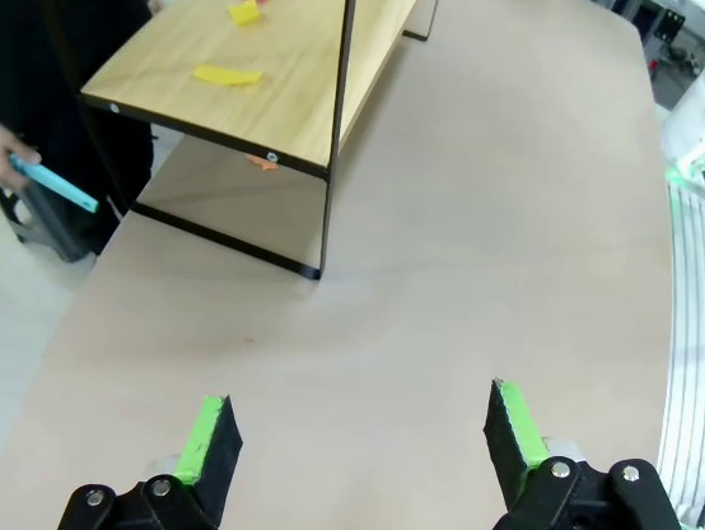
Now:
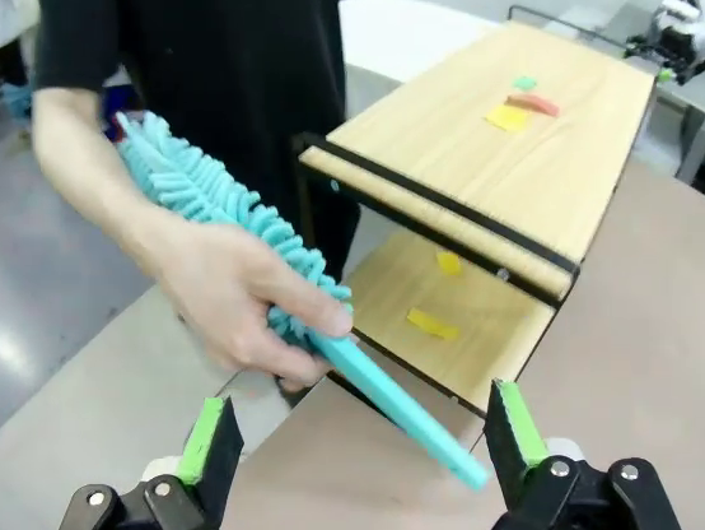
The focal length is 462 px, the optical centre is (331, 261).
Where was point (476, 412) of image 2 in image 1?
[305, 168]
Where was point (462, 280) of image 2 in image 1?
[264, 27]
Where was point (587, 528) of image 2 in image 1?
on the gripper
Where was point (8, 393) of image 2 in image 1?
out of view
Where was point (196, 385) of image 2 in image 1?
[54, 304]
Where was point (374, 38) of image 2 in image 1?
out of view
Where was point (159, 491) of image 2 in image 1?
on the gripper
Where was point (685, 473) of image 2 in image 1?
[611, 250]
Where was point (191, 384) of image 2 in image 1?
[48, 304]
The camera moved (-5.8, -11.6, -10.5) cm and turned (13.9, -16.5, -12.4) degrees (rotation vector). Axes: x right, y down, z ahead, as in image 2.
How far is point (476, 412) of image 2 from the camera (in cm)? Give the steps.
Same point in image 1: (305, 168)
Lens distortion: too large to triangulate
Estimated depth ≈ 38.1 cm
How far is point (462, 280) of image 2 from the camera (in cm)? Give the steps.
Same point in image 1: (264, 27)
Lens distortion: too large to triangulate
Estimated depth ≈ 46.8 cm
